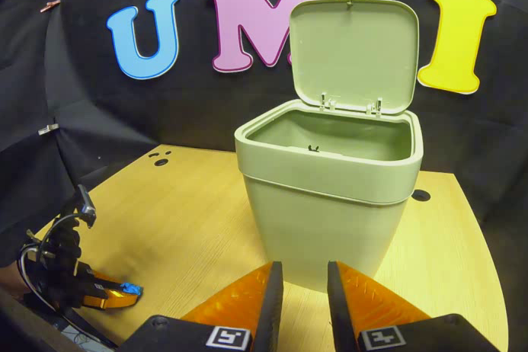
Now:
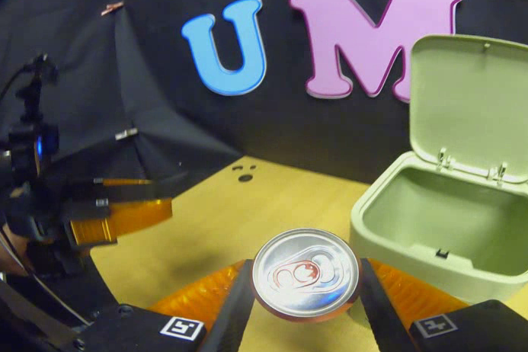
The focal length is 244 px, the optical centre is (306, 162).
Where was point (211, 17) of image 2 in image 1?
[135, 9]
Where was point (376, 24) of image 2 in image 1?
[273, 5]
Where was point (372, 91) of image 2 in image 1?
[270, 62]
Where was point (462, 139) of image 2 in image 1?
[339, 83]
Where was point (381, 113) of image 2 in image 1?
[279, 83]
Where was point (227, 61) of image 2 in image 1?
[144, 48]
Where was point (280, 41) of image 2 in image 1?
[191, 27]
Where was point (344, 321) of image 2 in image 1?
hidden
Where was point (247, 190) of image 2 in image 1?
[162, 173]
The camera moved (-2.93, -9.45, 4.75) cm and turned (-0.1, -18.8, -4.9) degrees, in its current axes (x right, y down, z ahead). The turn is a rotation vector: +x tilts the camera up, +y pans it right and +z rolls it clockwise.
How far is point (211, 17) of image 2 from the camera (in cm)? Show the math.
Same point in image 1: (135, 9)
Lens distortion: too large to triangulate
Estimated depth ≈ 48.1 cm
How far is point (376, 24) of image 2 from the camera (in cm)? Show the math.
Same point in image 1: (273, 5)
Lens distortion: too large to triangulate
Estimated depth ≈ 36.8 cm
